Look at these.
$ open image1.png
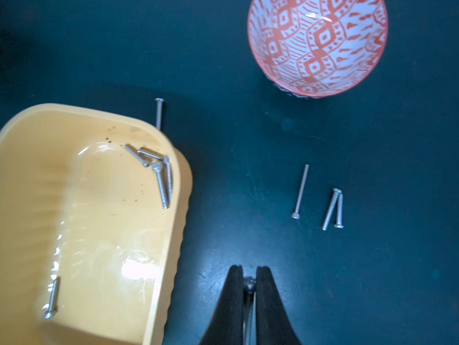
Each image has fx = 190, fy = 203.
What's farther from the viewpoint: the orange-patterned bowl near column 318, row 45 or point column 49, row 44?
point column 49, row 44
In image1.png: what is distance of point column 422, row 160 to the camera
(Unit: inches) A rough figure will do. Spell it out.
eight inches
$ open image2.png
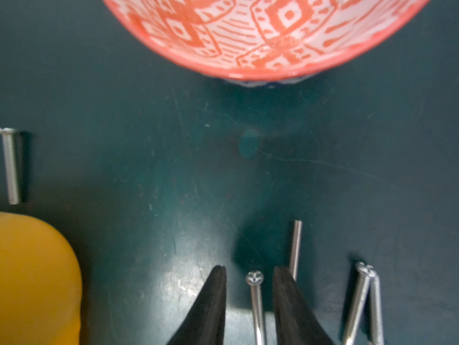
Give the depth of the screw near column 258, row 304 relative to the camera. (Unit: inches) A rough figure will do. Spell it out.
four inches
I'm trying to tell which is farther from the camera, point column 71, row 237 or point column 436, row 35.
point column 71, row 237
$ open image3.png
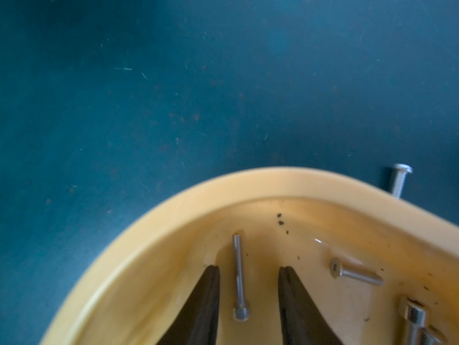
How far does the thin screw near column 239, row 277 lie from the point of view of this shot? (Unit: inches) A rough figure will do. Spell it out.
four inches
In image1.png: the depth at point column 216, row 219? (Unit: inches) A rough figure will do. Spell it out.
nine inches
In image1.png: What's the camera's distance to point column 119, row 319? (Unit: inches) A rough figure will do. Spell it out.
nine inches
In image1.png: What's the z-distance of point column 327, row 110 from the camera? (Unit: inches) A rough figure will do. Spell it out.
eight inches
